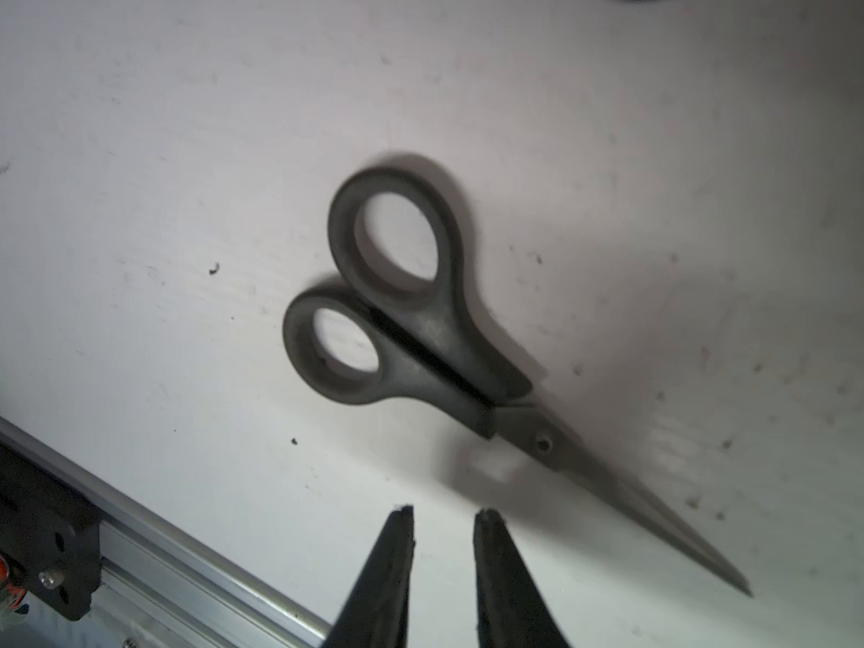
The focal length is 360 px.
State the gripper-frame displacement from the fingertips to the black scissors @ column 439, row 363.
0 mm to the right; 36 mm up; 19 mm forward

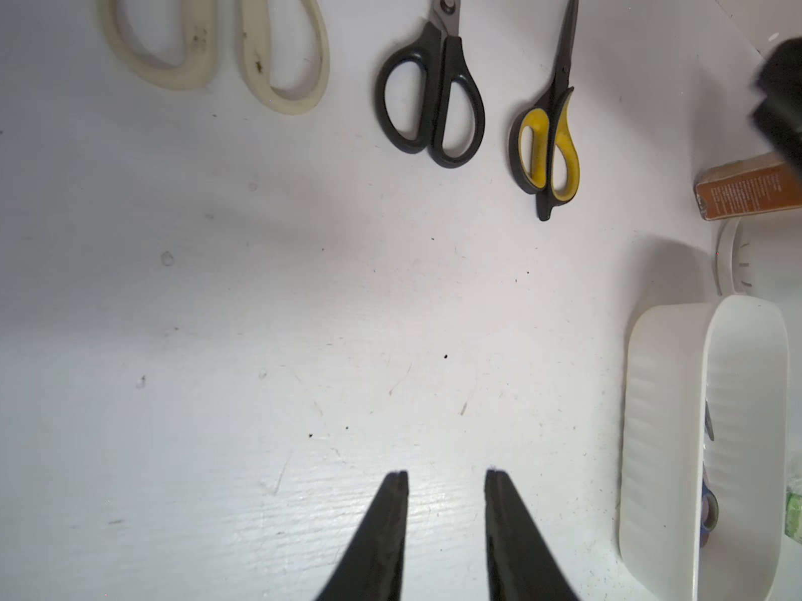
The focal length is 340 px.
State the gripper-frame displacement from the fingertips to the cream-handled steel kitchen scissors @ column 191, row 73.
109 mm to the left; 102 mm up; 104 mm forward

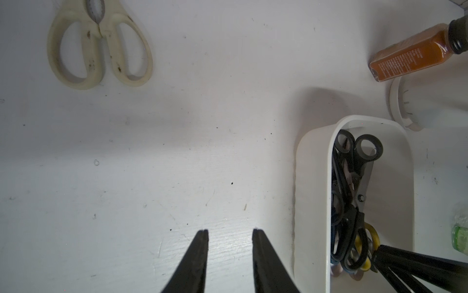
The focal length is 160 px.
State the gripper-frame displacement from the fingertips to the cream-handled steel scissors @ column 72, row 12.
146 mm to the left; 120 mm up; 122 mm forward

